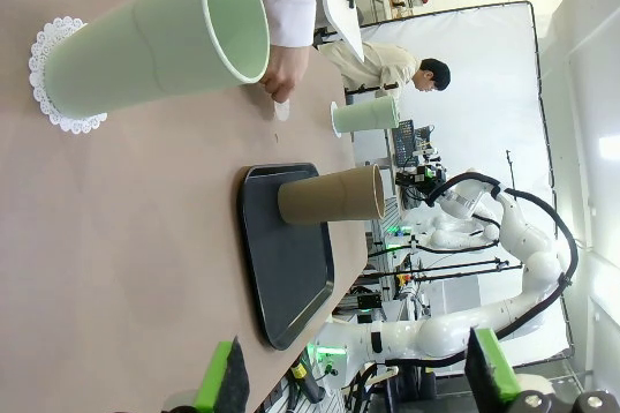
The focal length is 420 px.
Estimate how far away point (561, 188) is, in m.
4.025
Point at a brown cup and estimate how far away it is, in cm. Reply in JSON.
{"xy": [349, 194], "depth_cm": 60.2}
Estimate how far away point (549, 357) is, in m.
3.364
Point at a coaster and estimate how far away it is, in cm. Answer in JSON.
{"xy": [54, 31], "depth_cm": 24.0}
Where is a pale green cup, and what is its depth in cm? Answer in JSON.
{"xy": [190, 35], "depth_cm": 19.8}
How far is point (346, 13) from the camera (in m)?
1.509
